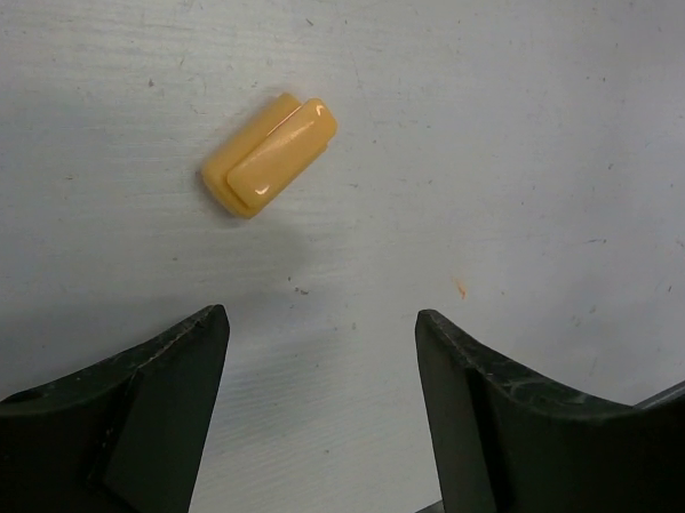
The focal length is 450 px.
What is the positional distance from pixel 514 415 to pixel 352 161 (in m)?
0.13

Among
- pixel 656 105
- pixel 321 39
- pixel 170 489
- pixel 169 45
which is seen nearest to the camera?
pixel 170 489

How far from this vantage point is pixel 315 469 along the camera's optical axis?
21.3 cm

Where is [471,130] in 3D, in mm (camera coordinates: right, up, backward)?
(58, 56, -203)

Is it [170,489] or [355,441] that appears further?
[355,441]

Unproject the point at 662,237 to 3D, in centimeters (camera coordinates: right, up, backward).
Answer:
(22.7, 1.4, -31.9)

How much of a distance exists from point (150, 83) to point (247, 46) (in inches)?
1.32

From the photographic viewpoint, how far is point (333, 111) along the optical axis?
16.7 cm

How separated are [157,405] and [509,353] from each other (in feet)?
0.73

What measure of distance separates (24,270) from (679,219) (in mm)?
390

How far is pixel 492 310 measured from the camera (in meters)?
0.25

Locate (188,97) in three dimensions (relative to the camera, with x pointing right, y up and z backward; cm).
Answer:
(-4.9, 5.0, -14.1)

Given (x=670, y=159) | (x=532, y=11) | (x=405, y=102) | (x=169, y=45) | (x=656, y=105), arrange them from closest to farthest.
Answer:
(x=169, y=45) → (x=405, y=102) → (x=532, y=11) → (x=656, y=105) → (x=670, y=159)

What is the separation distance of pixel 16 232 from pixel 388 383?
6.53 inches

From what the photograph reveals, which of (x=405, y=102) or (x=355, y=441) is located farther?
(x=355, y=441)

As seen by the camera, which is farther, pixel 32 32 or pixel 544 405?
pixel 32 32

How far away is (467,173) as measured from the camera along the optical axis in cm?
20.9

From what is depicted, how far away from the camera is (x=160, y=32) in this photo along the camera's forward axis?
0.13 m

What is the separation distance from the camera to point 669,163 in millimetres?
296

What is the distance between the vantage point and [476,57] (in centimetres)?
19.3

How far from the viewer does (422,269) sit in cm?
21.2

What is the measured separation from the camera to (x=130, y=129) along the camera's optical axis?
0.14m

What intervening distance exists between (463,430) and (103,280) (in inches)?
4.65
